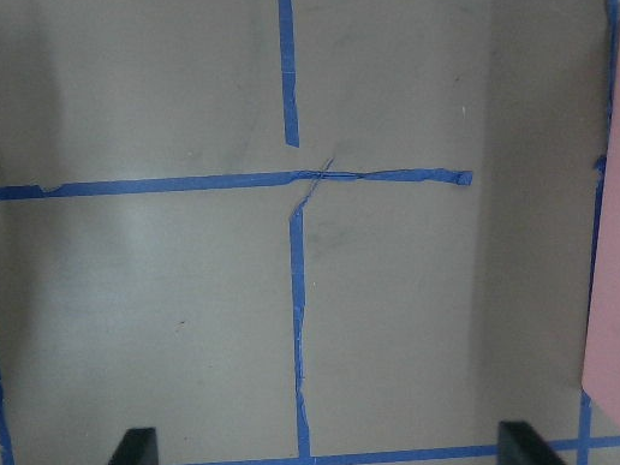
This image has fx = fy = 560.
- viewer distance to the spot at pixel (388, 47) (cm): 40.7
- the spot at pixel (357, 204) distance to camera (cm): 42.8
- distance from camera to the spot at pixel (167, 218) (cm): 41.7
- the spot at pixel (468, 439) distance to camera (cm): 47.3
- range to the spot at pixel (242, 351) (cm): 44.3
